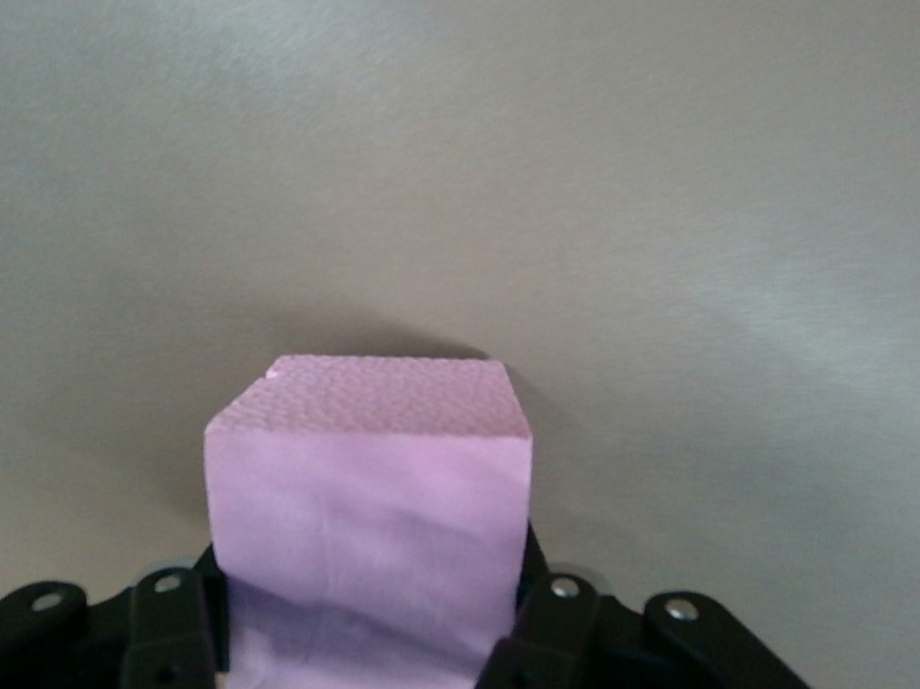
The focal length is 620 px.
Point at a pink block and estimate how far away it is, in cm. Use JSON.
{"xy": [370, 480], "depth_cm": 11.3}
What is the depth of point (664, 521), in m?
0.172
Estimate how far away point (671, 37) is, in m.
0.151
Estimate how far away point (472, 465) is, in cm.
11.2
